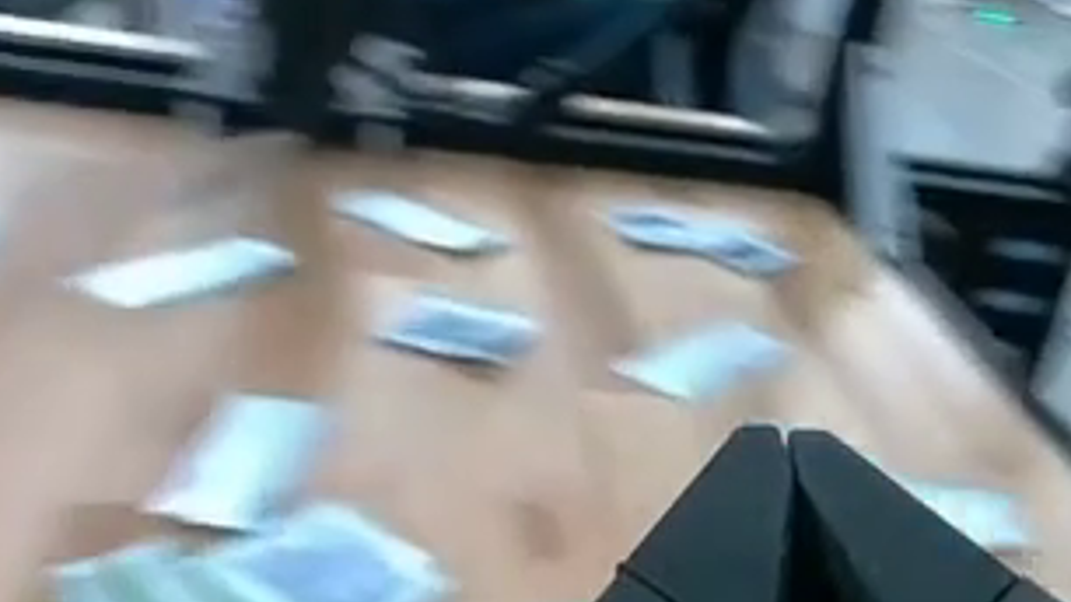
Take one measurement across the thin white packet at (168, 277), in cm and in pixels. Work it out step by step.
Actual size ~ 9.5 cm
Opposite edges: (88, 294), (290, 252)
Size in pixels = sqrt((290 - 88)**2 + (294 - 252)**2) = 206 px
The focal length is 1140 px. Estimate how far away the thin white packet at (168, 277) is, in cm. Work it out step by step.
Depth = focal length * actual size / size in pixels = 1140 * 9.5 / 206 = 52.6 cm
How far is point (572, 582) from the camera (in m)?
0.37
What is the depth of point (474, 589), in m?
0.36
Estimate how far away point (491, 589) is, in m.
0.36
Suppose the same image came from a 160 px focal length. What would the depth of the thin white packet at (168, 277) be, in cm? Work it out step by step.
Depth = focal length * actual size / size in pixels = 160 * 9.5 / 206 = 7.4 cm
